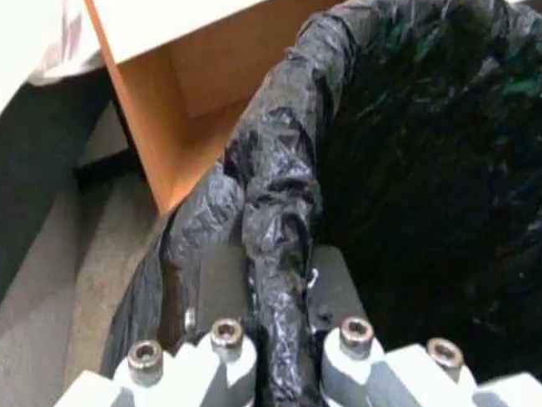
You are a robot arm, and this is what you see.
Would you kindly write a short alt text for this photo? A robotic gripper grasps the rim of a bin lined with a black plastic bag.
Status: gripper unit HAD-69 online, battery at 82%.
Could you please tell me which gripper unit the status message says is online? Unit HAD-69
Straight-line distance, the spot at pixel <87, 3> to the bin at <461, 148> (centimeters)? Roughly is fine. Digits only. 52
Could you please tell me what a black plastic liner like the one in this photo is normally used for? Holding rubbish in a bin
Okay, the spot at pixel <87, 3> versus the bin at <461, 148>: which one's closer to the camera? bin at <461, 148>
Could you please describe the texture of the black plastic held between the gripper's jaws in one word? Wrinkled
